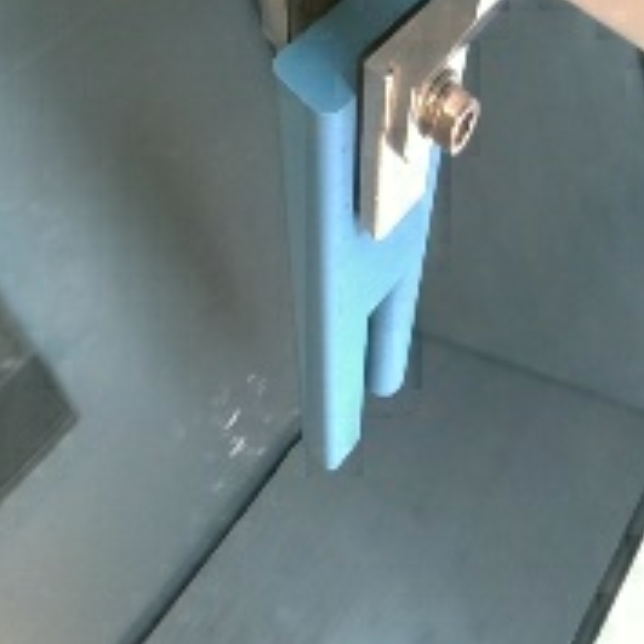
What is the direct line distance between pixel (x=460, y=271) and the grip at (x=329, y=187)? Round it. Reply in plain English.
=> The 3D distance between pixel (x=460, y=271) and the grip at (x=329, y=187) comes to 0.30 metres.
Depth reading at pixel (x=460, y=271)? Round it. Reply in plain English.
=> From the viewpoint of this photo, pixel (x=460, y=271) is 0.42 metres away.
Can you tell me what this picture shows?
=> A blue forked piece attached to a metal bracket with a bolt hangs over dull grey-blue surfaces.
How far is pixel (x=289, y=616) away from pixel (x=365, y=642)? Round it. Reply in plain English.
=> The distance from pixel (x=289, y=616) to pixel (x=365, y=642) is 0.05 metres.
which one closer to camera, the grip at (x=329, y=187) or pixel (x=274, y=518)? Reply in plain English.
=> Weighing the grip at (x=329, y=187) against pixel (x=274, y=518) for camera distance, the nearer is the grip at (x=329, y=187).
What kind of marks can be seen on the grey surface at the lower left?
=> Small whitish scuffs
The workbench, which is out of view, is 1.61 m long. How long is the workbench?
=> The workbench is 1.61 m long.
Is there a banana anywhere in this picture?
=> No, there is no banana in the picture.
